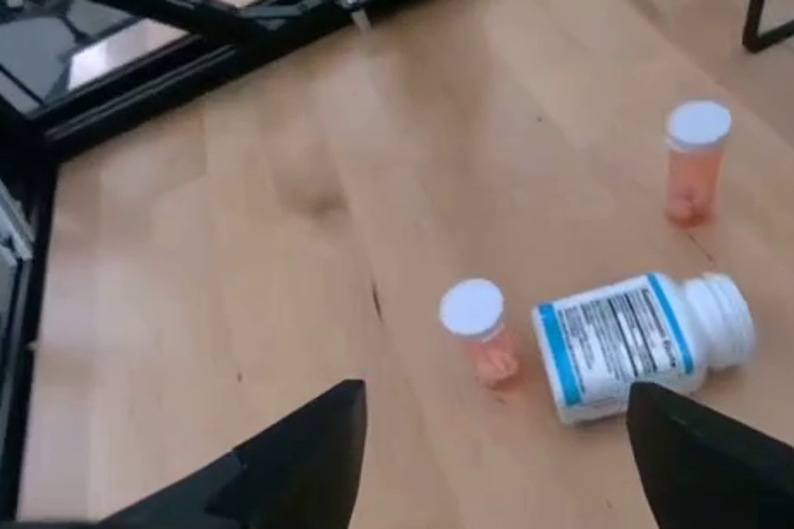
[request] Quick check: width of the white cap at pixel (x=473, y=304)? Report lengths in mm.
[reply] Roughly 25 millimetres.
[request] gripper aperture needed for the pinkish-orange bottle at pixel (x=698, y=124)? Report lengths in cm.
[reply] Best guess: 2.2 centimetres.
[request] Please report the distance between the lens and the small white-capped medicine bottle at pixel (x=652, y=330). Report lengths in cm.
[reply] It's about 22.5 centimetres away.
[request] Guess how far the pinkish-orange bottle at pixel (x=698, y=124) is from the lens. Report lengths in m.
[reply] Roughly 0.245 metres.
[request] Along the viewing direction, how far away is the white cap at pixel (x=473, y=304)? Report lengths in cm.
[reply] Around 22.7 centimetres.
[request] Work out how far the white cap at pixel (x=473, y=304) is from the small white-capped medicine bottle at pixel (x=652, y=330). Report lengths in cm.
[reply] approx 7.2 centimetres
